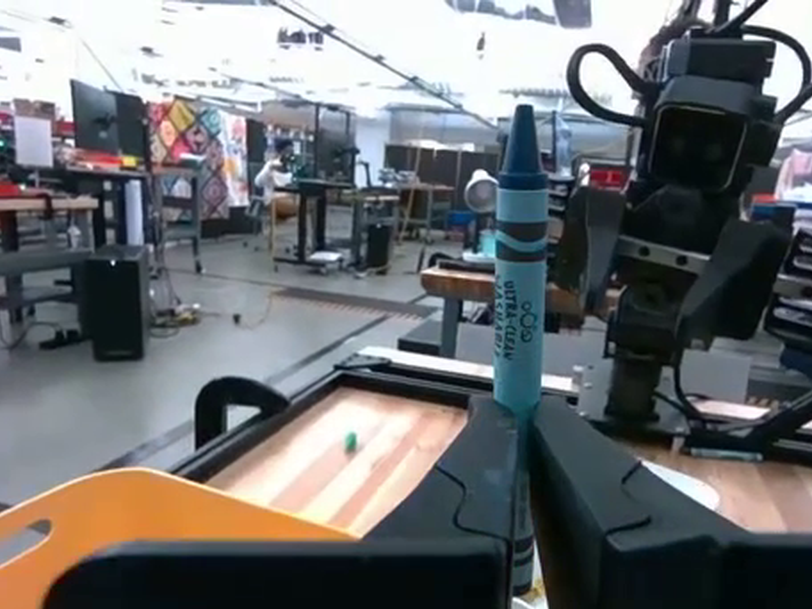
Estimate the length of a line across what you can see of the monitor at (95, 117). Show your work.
Real size ≈ 40.1 cm
Edges: (93, 88), (98, 152)
Size in the image = √((98 - 93)² + (152 - 88)²) = 64 px
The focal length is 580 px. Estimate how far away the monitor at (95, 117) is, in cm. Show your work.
Distance from the camera = focal length · real size / size in the image = 580 · 40.1 / 64 = 363.4 cm
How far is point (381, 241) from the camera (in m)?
5.810
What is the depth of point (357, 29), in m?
5.274
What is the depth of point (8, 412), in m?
2.457
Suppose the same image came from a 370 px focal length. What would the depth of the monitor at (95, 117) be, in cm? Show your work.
Distance from the camera = focal length · real size / size in the image = 370 · 40.1 / 64 = 231.8 cm
